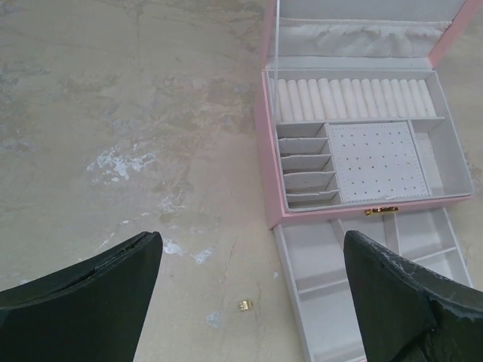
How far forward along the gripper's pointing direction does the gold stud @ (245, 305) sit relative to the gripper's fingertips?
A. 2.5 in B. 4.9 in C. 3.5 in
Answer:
A.
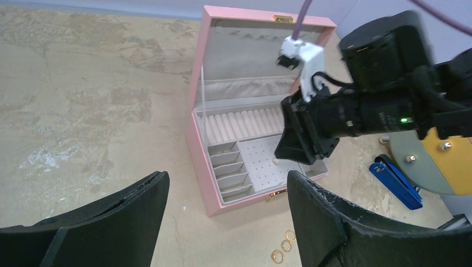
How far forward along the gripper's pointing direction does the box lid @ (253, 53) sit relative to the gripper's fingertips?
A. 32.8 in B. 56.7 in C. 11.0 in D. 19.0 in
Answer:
C.
